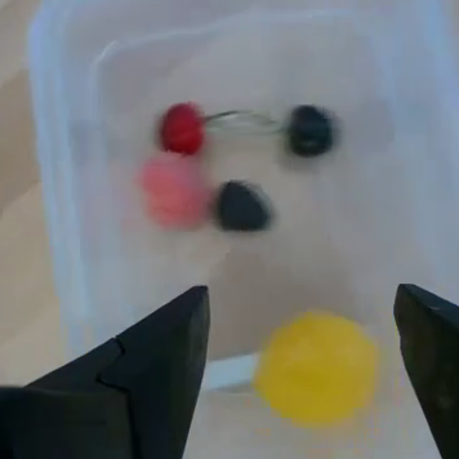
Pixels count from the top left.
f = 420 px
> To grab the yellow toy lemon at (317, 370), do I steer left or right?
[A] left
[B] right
B
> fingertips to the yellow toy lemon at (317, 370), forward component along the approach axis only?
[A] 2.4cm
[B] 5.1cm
B
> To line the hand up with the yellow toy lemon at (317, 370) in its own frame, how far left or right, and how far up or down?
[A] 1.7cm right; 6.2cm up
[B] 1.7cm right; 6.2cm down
B
